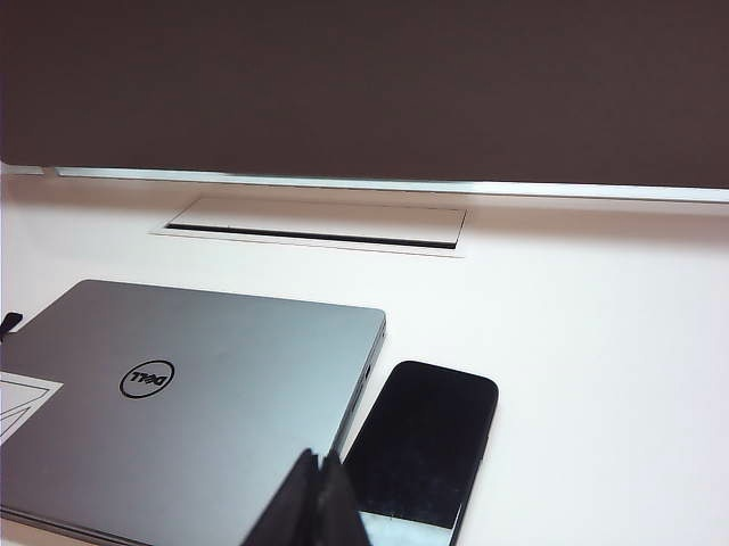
1. How far is pixel <227, 217> from where the picture was taken?
about 67.4 centimeters
2. If I'm looking through this camera, how far away is pixel <301, 270>?
about 55.0 centimeters
3. What's the as-the-crow-flies distance from pixel <526, 60> to pixel <550, 66>?
about 2.5 centimeters
4. Find the depth of pixel <37, 518>.
about 31.3 centimeters
5. Let me know the depth of pixel <592, 135>.
about 57.2 centimeters
6. For this image, is pixel <550, 66> less than 100 centimeters away from the camera? True or false?
true
7. What's the range from the camera to pixel <526, 60>?
about 54.3 centimeters
8. Say whether pixel <51, 137> is located less than 30 centimeters from the camera that shot this. True or false?
false
